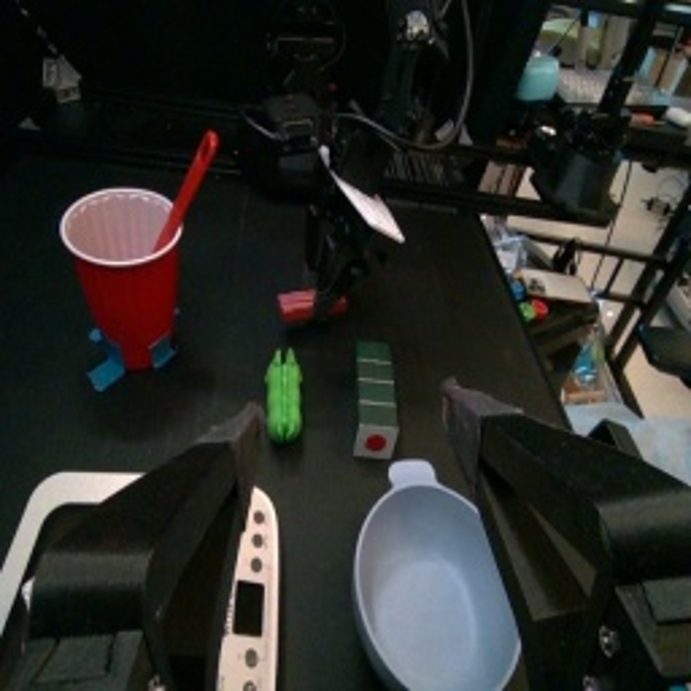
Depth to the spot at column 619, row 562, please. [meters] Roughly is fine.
0.07 meters
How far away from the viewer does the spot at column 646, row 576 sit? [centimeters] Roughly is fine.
7 centimeters
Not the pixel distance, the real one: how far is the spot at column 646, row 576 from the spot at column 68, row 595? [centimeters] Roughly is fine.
10 centimeters
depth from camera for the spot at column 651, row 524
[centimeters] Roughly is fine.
7 centimeters
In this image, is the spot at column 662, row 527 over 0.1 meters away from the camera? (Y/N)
N
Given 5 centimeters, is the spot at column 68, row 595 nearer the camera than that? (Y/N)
N
